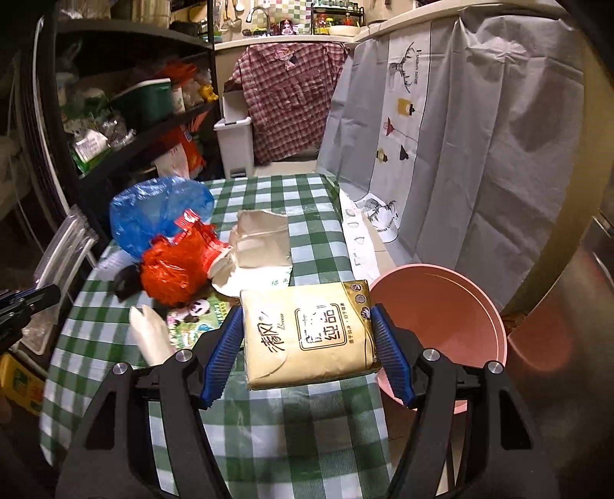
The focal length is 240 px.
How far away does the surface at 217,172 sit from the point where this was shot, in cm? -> 117 centimetres
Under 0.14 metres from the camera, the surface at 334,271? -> Nope
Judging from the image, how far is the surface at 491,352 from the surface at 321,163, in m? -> 1.15 metres
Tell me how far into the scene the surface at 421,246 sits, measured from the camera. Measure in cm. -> 64 centimetres
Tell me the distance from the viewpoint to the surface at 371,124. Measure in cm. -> 86 centimetres
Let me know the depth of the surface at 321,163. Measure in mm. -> 1192 millimetres
